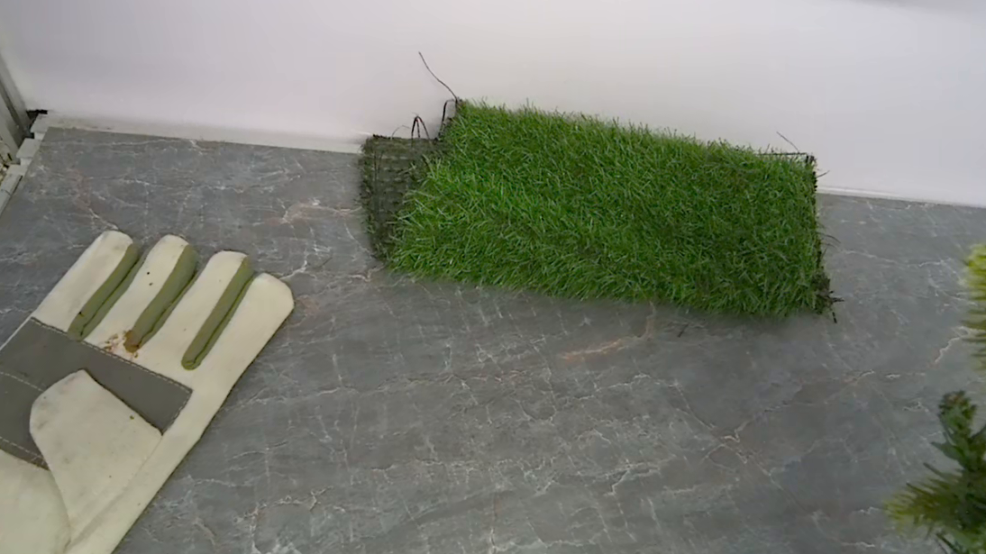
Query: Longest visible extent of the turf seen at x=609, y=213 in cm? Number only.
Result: 38.2
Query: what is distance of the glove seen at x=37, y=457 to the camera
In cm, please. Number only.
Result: 34.0
